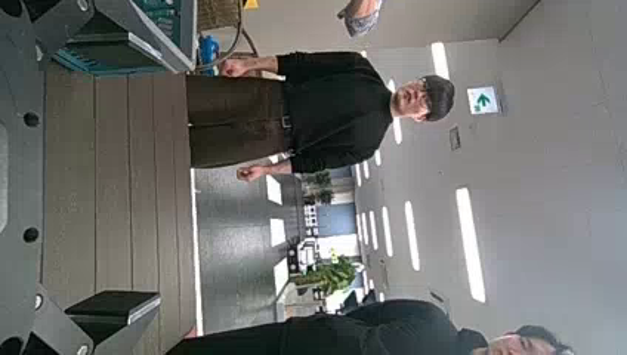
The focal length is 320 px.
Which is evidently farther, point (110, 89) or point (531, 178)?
point (531, 178)

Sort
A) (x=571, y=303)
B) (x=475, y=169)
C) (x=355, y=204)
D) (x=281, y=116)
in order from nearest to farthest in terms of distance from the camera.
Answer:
(x=281, y=116) < (x=571, y=303) < (x=475, y=169) < (x=355, y=204)

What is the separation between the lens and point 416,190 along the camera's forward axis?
461.9 centimetres

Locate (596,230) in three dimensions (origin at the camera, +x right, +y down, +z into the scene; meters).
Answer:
(1.740, 0.313, 1.958)

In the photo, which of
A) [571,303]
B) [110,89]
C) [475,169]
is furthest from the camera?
[475,169]

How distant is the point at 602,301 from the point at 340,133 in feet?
6.492

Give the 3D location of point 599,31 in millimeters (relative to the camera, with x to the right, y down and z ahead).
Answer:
(1637, -853, 1830)

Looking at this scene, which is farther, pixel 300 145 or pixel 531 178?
pixel 531 178

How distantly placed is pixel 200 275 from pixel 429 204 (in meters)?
2.982

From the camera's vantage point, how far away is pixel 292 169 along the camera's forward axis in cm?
151.3

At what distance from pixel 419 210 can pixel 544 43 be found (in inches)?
108.06

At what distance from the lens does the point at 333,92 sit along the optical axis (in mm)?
1454

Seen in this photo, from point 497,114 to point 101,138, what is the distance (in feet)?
9.856

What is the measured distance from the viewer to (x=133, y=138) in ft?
1.885

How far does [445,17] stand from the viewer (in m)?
2.197

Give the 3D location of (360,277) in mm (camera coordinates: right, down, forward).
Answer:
(836, 1817, 5924)

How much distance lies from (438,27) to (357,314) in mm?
2082

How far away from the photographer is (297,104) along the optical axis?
4.748ft

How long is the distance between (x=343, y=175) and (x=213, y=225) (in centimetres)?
326.6

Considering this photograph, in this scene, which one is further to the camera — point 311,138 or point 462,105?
point 462,105

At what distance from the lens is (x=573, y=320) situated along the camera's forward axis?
2.191 metres

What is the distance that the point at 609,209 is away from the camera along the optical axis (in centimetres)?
186.3

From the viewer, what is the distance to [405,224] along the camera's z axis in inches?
200.99
